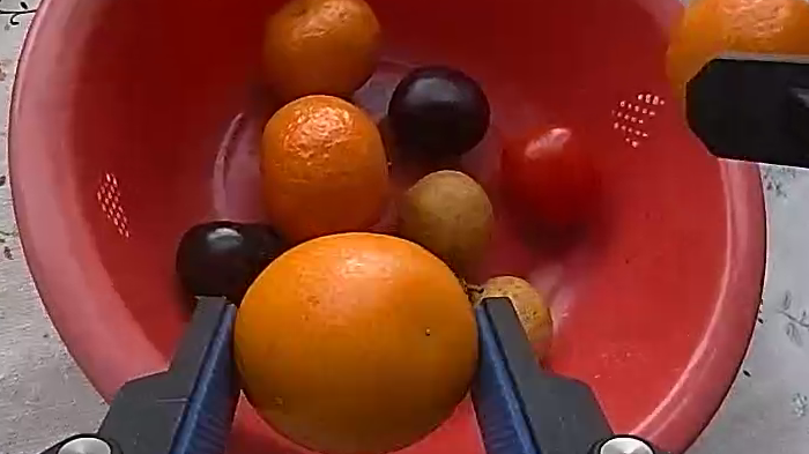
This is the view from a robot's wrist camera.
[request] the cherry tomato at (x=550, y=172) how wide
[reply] ~29 millimetres
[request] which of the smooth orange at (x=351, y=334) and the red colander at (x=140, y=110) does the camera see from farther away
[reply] the red colander
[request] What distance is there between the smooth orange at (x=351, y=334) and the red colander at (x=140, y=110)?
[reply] ~105 millimetres
